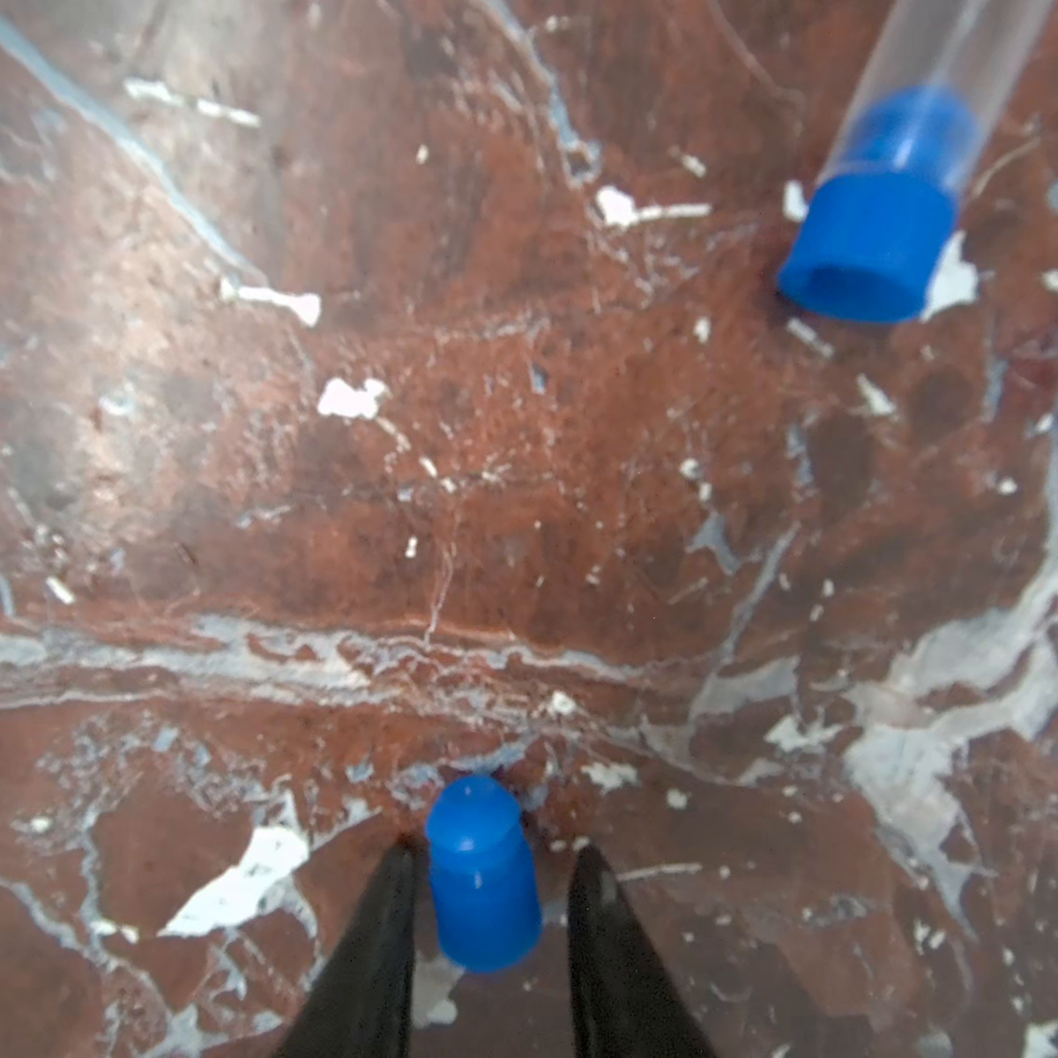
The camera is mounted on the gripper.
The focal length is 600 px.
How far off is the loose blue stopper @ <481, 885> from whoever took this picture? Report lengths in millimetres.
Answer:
86mm
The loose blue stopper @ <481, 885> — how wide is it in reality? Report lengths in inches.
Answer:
0.6in
